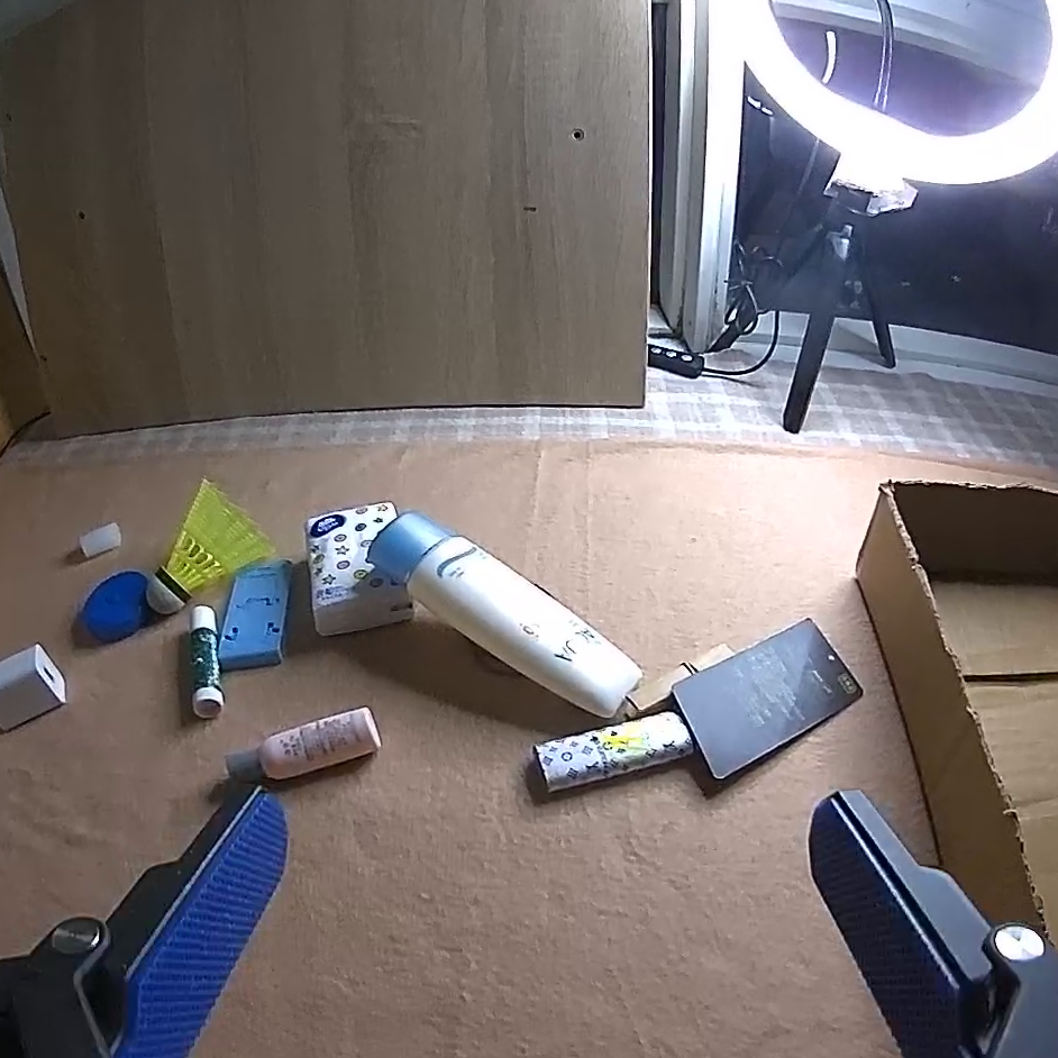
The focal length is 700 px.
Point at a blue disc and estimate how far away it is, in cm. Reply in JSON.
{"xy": [116, 605], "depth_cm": 37.3}
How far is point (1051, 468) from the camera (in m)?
0.470
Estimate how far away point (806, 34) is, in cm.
33.5
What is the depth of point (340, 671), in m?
0.349
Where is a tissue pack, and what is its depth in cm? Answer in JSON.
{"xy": [346, 566], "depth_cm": 36.3}
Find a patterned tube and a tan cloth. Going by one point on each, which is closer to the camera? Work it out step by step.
Patterned tube: pixel (616, 754), depth ≈ 29.8 cm
Tan cloth: pixel (543, 1004), depth ≈ 23.2 cm
Depths: 23.2 < 29.8
Answer: tan cloth
